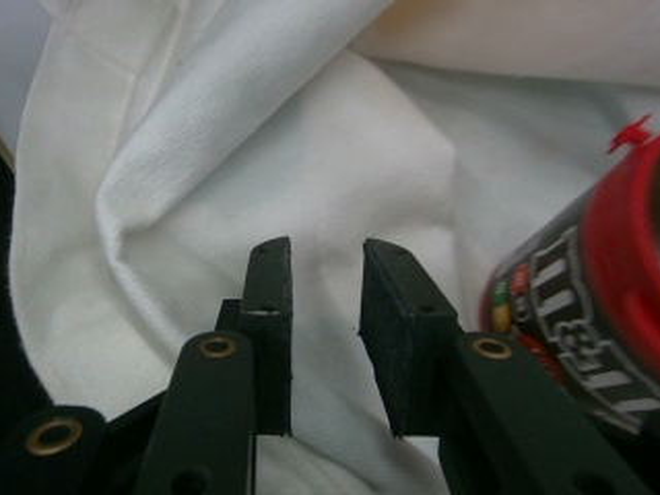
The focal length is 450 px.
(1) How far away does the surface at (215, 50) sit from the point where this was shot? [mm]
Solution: About 125 mm.
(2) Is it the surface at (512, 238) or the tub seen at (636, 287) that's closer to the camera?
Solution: The tub seen at (636, 287), it seems.
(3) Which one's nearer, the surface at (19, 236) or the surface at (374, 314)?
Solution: The nearer one is the surface at (374, 314).
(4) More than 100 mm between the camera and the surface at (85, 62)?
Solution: yes
